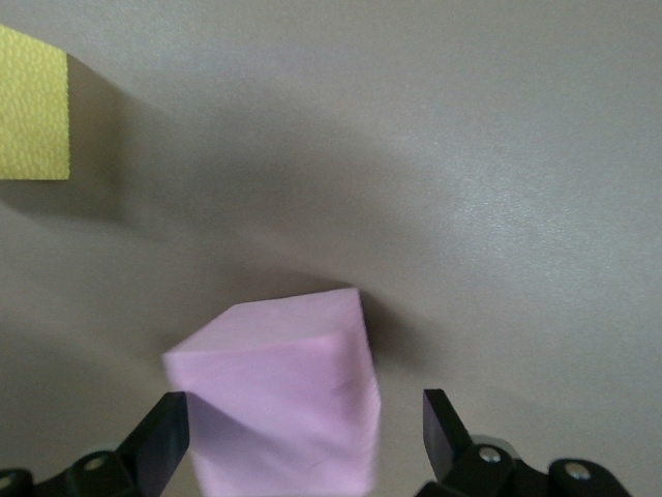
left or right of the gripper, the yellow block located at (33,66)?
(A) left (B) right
A

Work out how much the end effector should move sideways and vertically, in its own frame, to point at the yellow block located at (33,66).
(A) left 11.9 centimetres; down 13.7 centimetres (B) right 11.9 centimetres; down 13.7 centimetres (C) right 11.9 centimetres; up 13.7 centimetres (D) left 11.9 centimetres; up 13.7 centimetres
D

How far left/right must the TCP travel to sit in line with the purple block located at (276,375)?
left 0.8 centimetres

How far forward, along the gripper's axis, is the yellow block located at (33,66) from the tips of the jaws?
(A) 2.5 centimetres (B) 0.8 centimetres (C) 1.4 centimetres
A

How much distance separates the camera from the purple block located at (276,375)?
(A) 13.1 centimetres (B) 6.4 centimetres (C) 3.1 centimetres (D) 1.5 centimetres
A

